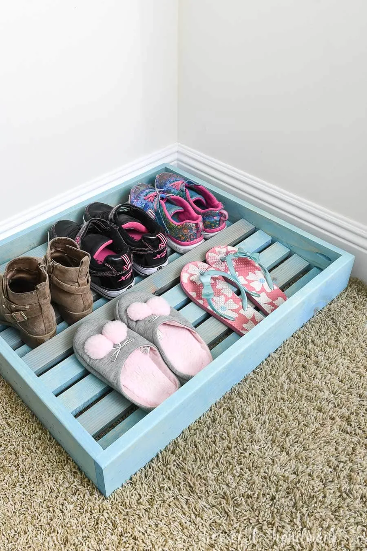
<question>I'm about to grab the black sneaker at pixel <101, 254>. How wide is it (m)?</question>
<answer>0.08 m</answer>
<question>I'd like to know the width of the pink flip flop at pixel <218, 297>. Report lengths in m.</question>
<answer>0.08 m</answer>
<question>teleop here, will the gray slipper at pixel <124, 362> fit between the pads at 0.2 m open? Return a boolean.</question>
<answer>true</answer>
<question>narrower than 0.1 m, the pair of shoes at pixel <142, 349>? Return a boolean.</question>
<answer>false</answer>
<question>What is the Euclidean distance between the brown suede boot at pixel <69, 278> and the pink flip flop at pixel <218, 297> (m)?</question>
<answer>0.29 m</answer>
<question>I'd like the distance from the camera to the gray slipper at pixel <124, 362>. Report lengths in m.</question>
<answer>1.17 m</answer>
